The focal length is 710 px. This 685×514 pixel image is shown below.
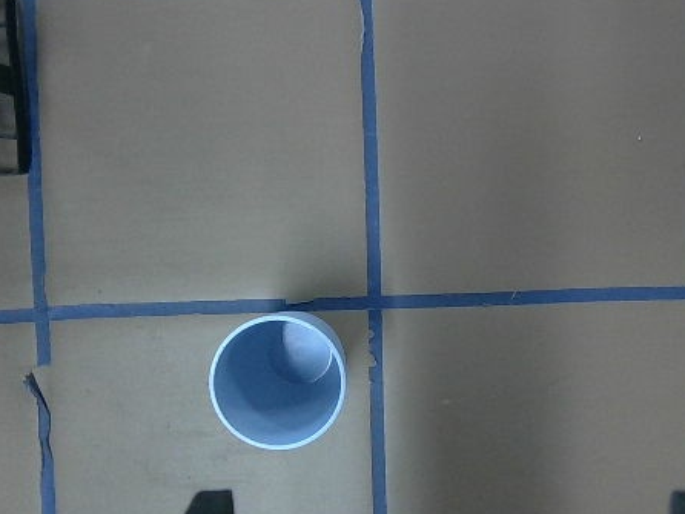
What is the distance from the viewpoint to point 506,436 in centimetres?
51.3

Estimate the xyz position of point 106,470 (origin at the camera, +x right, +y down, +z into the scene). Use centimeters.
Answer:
(-17.1, 15.6, 53.3)

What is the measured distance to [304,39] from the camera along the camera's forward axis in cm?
51.3

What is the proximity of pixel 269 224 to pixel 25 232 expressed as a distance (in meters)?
0.176

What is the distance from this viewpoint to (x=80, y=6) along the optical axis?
1.711ft

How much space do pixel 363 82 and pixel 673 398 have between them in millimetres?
322

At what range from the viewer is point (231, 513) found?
0.144m

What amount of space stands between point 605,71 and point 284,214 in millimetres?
253

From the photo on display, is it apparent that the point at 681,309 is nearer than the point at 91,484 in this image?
Yes

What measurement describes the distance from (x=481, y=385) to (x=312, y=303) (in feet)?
0.449

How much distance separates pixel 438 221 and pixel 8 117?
0.316 m

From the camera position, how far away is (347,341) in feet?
1.703

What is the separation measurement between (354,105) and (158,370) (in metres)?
0.239

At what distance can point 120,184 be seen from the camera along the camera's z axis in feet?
1.722

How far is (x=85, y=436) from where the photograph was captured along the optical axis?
0.533 m

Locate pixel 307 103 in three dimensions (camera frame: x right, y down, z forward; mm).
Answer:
(-25, -110, 514)

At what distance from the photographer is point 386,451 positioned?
1.706 ft

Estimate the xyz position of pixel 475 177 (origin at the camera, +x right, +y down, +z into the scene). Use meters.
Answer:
(0.096, -0.058, 0.508)

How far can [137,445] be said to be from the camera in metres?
0.531
